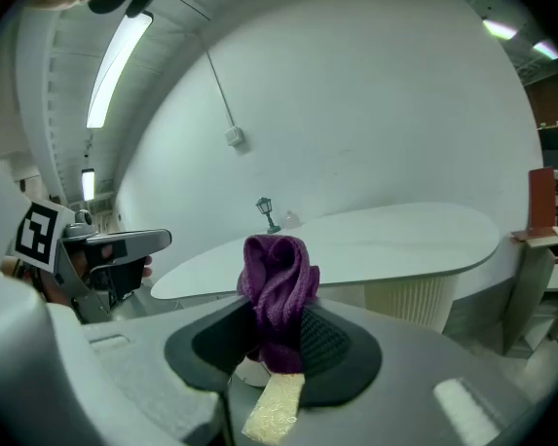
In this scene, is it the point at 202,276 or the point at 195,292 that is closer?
the point at 195,292

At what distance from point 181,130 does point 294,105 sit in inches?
35.08

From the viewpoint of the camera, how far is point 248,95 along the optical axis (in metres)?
0.659

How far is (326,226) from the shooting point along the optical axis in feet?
1.855

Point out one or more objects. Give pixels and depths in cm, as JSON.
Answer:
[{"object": "purple cloth", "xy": [273, 273], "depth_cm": 10.1}]

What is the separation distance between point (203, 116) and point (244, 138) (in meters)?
0.410

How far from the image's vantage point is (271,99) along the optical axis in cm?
62.9

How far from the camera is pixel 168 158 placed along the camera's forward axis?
1029 millimetres

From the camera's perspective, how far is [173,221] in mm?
1235

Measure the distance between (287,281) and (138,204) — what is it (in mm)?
2420

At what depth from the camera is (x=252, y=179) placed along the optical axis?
0.800 meters

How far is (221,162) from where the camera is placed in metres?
0.845

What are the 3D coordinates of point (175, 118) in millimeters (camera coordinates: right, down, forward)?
(-824, -856, 884)

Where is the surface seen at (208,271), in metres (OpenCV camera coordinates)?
(-0.252, 0.175, 0.483)

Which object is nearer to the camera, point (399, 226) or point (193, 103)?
point (399, 226)

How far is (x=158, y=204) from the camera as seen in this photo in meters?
1.279

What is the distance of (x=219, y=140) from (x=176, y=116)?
0.572 metres

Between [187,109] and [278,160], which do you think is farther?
[187,109]
